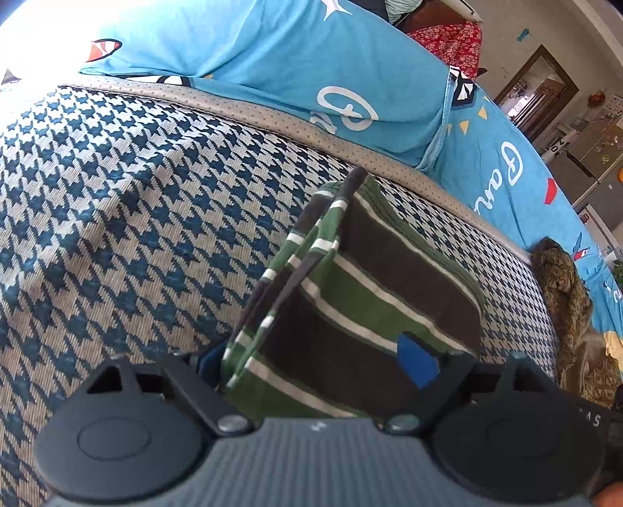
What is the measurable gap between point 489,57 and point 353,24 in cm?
387.0

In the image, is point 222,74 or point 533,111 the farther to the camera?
point 533,111

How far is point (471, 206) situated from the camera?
43.4cm

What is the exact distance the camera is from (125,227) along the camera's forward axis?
15.4 centimetres

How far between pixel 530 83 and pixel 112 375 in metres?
5.015

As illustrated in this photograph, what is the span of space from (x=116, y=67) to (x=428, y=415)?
400 millimetres

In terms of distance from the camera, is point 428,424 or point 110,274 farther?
point 110,274

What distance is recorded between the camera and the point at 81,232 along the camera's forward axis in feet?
0.428

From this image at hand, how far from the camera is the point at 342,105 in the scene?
31.0cm

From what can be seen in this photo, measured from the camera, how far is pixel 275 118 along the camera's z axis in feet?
0.919

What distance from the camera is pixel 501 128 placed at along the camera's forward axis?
0.354 metres

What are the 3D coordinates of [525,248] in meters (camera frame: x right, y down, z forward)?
(0.463, -0.046, 0.529)

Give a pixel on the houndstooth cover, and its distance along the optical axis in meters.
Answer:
(117, 218), 0.151 meters

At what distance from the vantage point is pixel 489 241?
1.399 feet

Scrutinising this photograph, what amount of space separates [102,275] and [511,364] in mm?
199

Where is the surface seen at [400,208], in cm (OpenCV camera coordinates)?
(9.4, -6.9, 32.0)

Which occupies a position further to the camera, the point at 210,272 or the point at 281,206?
the point at 281,206

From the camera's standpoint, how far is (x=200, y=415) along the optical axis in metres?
0.062
